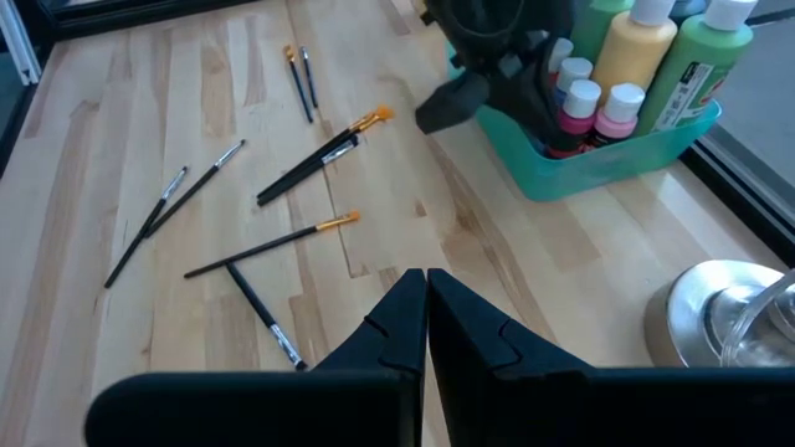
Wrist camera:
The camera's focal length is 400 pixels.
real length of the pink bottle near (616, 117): 2.1 inches
